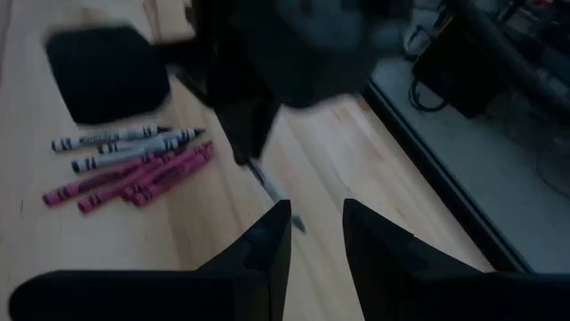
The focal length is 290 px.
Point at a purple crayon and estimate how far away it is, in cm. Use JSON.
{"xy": [145, 181], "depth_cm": 23.0}
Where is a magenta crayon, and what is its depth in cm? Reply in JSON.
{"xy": [93, 201], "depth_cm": 21.0}
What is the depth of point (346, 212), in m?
0.100
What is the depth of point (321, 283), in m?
0.226
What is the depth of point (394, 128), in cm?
36.5
